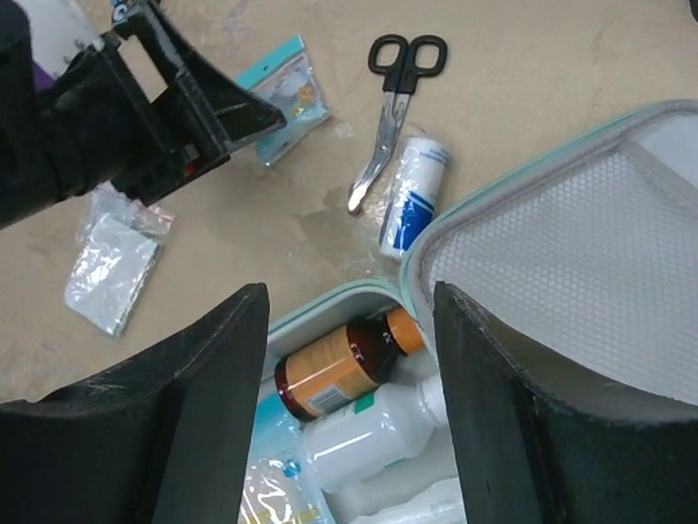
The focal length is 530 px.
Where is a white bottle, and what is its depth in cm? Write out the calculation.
Position in the image: (385, 427)
Edges: (363, 396), (392, 463)
Apparent size = sqrt((392 - 363)^2 + (463 - 396)^2) = 73 px
Real size ≈ 4.1 cm
Distance from the camera = focal length * real size / apparent size = 530 * 4.1 / 73 = 29.8 cm
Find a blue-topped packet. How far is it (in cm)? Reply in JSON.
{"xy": [281, 78], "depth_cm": 43.4}
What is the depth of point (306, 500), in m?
0.343
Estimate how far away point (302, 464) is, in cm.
35.0
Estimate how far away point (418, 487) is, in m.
0.335
